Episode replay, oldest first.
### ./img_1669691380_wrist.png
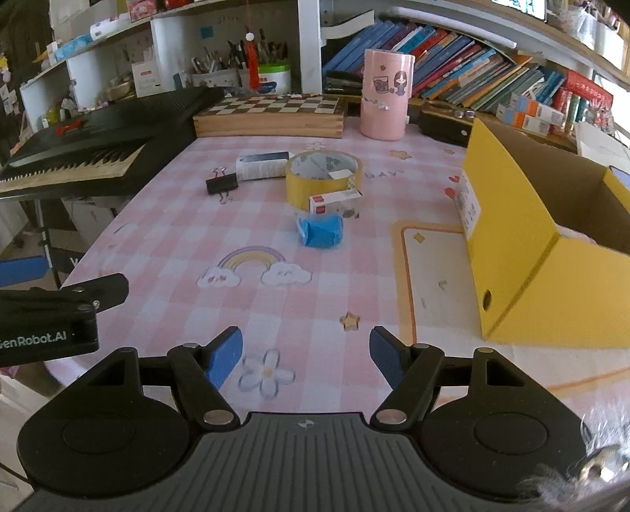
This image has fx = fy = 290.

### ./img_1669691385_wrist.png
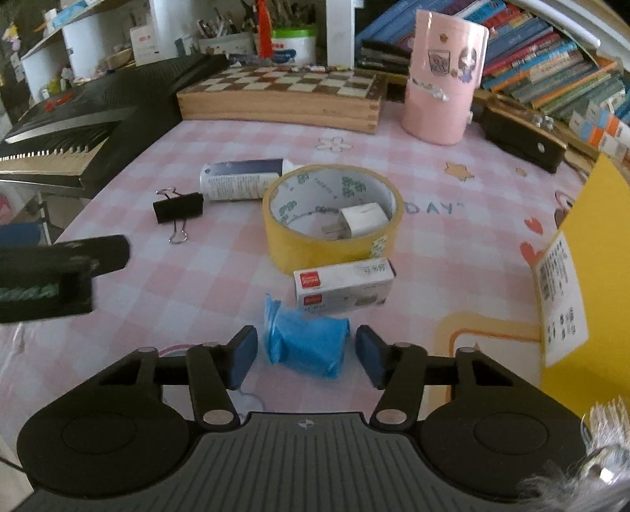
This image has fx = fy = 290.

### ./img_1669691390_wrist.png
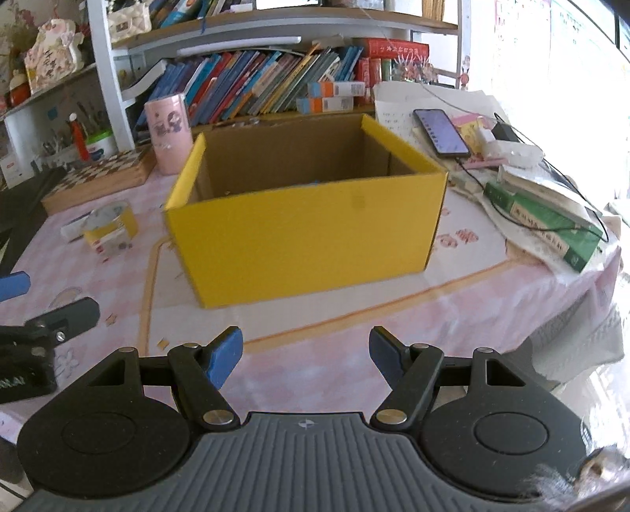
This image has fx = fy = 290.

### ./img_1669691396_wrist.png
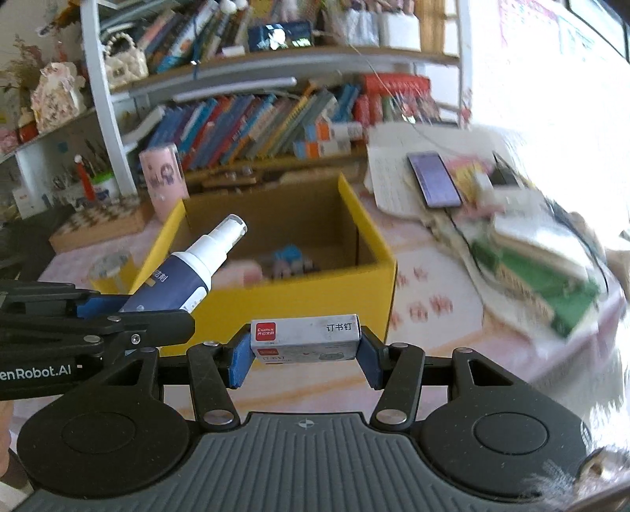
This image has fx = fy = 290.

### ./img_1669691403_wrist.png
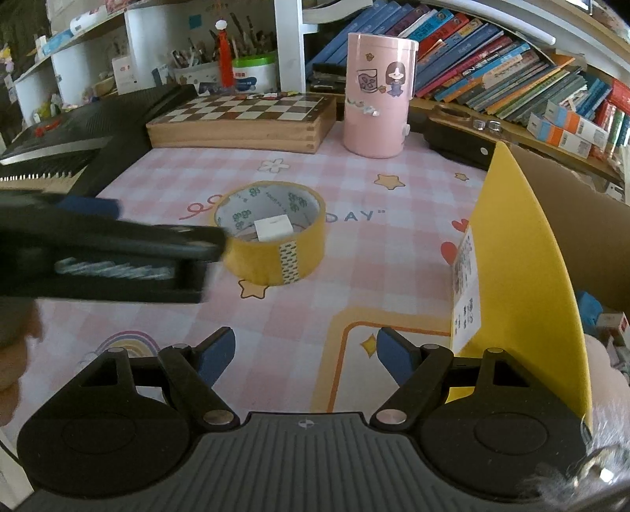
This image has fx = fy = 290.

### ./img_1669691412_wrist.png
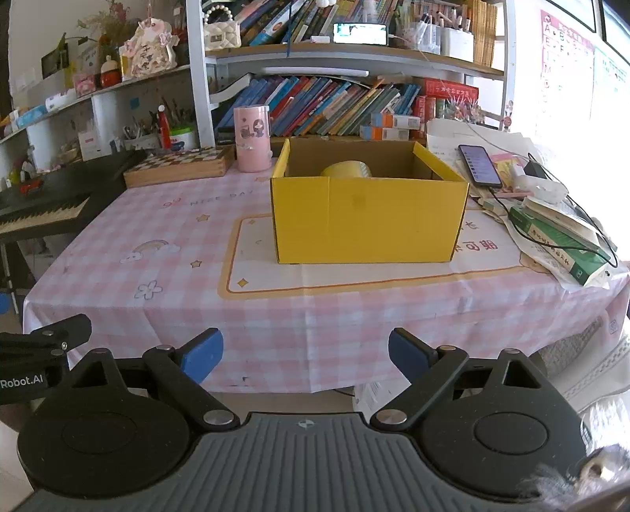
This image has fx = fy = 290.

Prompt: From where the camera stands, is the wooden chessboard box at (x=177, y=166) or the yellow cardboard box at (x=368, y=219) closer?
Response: the yellow cardboard box

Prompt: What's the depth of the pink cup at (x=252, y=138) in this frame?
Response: 64.9 cm

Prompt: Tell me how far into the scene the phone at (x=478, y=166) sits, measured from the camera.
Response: 58.1 cm

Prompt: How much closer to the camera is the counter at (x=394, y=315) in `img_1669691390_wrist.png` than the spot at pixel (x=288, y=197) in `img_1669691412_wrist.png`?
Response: 6.1 cm

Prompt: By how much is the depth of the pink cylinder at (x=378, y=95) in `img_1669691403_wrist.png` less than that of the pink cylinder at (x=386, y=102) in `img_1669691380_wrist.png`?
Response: 13.0 cm

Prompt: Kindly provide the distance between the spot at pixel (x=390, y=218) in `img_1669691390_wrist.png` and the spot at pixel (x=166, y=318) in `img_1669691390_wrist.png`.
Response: 24.0 cm

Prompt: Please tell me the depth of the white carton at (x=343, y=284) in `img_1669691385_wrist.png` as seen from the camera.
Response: 15.7 cm

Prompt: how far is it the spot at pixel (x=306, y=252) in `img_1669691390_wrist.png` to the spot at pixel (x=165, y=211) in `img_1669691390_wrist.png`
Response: 12.3 cm

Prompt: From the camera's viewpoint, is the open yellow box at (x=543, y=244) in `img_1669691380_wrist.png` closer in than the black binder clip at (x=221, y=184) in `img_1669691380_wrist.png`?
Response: yep

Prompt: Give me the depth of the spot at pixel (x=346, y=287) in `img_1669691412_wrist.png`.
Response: 34.6 cm

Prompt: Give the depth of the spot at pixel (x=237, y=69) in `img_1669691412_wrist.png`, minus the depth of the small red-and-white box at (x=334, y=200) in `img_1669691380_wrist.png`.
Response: 56.9 cm

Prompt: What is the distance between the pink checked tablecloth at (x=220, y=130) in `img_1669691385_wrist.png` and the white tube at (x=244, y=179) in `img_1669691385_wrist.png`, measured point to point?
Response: 16.9 cm

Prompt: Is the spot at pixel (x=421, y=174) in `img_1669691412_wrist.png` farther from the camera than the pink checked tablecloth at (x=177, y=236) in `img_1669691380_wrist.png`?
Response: yep

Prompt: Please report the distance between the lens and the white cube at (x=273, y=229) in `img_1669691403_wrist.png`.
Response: 23.0 cm

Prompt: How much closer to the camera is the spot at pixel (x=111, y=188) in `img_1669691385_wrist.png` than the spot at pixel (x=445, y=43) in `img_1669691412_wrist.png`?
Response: 31.6 cm

